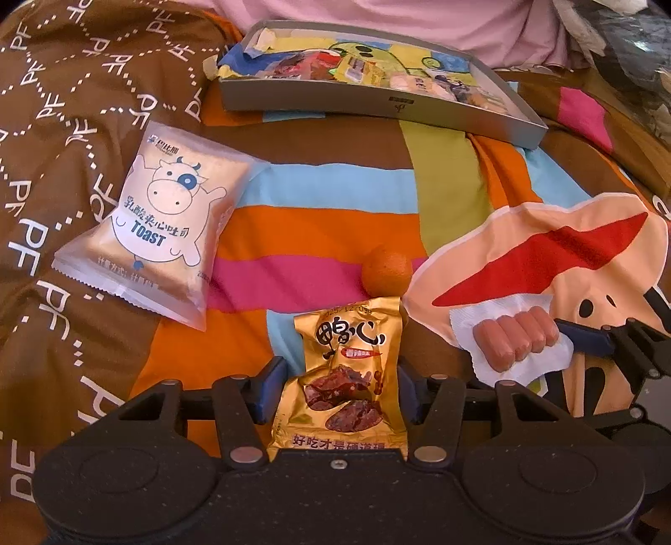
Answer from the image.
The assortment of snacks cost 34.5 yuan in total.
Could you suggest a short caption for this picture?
Robot gripper among snacks on colourful fabric
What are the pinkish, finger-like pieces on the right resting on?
A piece of white paper or tissue
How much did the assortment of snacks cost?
The assortment of snacks cost 34.5 yuan.
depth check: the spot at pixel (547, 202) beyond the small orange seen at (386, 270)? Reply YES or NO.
YES
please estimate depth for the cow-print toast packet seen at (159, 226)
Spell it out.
sixteen centimetres
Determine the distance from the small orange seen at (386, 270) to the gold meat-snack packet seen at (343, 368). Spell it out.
eight centimetres
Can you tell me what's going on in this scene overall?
A black gripper is reaching over a brightly patterned fabric with stripes and a cartoon face. Wrapped snacks and a small orange fruit lie on the cloth, and a grey tray holding more packets sits at the back.
